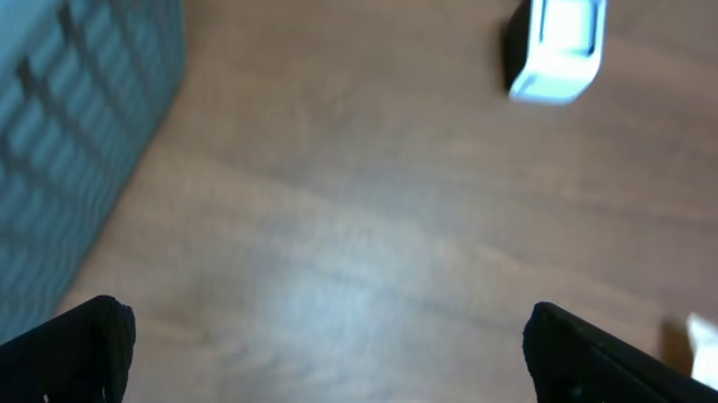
To reach the grey basket @ 49,71, the hand has to go left.
In this camera frame, the fingers aim at the grey basket @ 49,71 once they move up.
The range from the camera to the grey basket @ 49,71 is 0.215 m.
